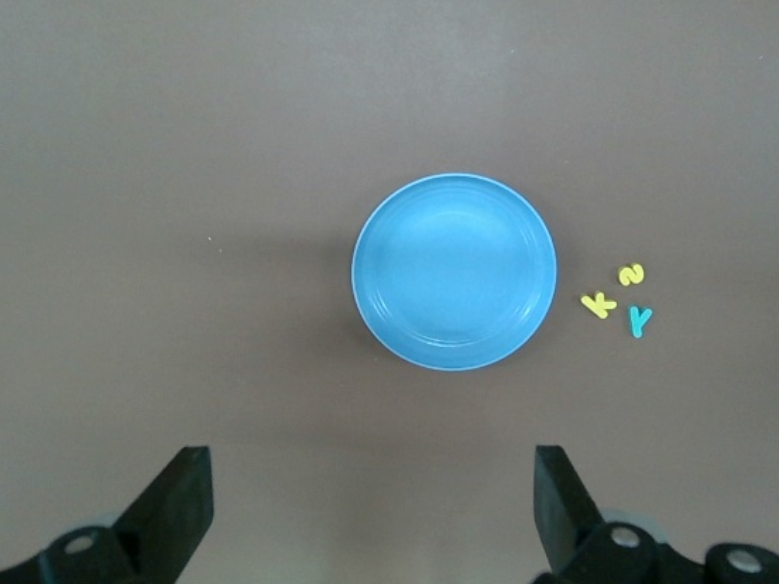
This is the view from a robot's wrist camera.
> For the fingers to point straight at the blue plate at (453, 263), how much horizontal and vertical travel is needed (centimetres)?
5 right, 2 up
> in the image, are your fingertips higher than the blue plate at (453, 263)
no
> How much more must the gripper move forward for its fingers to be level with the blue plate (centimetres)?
39
